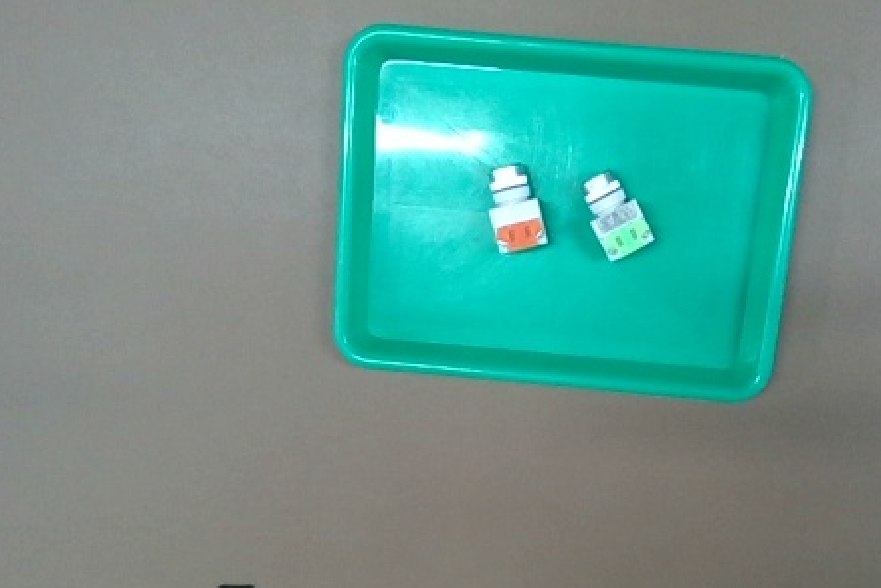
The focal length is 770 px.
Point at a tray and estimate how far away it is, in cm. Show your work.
Pixel: (428, 284)
Endpoints: (340, 193), (793, 233)
Apparent size = sqrt((793 - 340)**2 + (233 - 193)**2) = 455 px
Physical size ~ 33.8 cm
Distance from the camera = focal length * physical size / apparent size = 770 * 33.8 / 455 = 57.2 cm
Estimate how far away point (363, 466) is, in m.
0.633
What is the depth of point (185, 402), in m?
0.627
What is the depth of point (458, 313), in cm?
60.8
